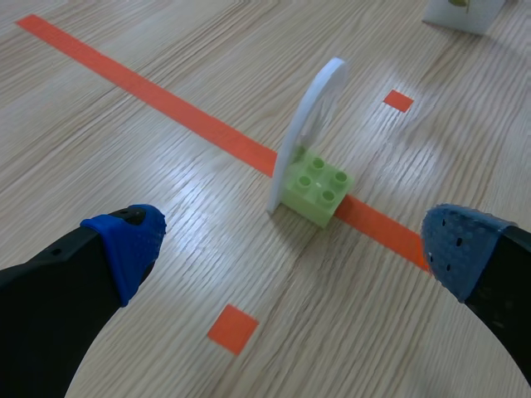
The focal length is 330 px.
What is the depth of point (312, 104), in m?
0.144
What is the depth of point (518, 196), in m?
0.219
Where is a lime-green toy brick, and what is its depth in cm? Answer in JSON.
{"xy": [316, 188], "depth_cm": 19.0}
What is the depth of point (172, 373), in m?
0.159
